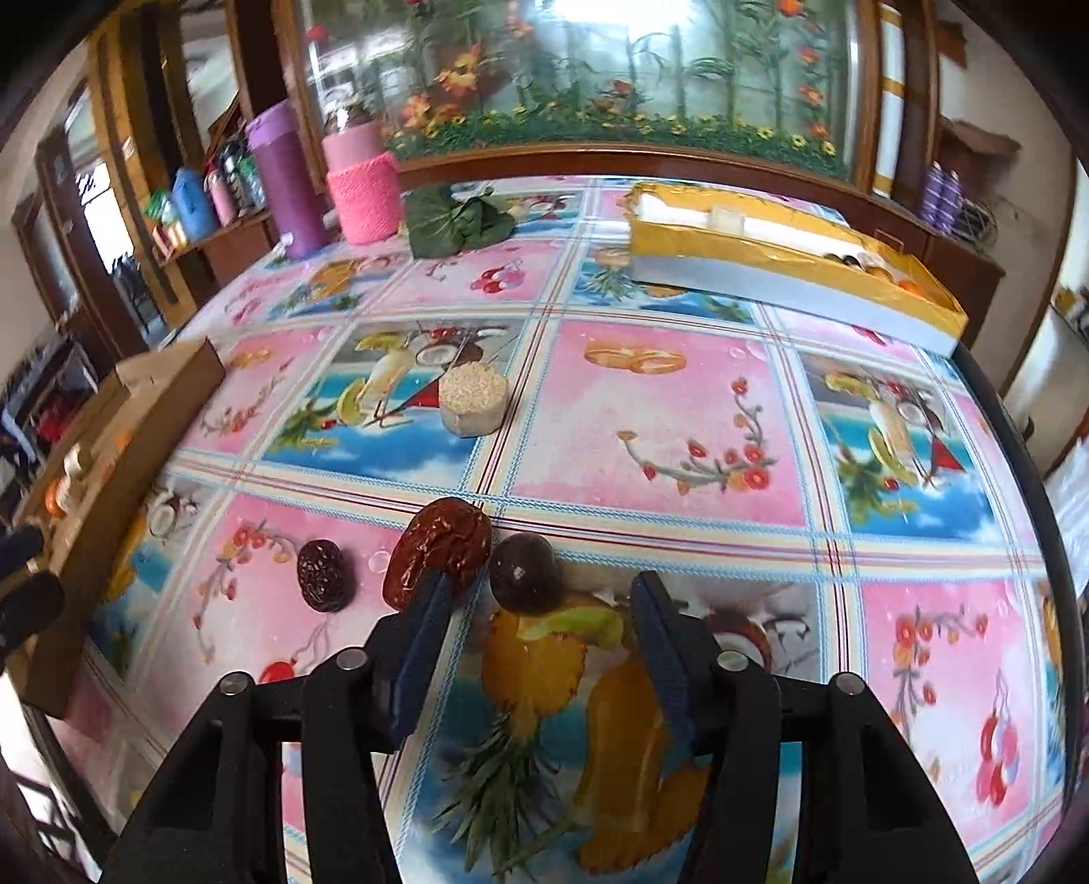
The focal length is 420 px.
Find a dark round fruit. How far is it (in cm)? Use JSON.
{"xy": [523, 572], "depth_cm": 12.5}
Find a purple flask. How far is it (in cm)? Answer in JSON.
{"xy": [297, 210], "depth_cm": 38.2}
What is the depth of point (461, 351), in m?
0.232
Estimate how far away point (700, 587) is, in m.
0.133
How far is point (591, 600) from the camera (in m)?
0.135
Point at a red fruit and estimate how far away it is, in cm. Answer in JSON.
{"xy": [273, 670], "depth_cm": 12.1}
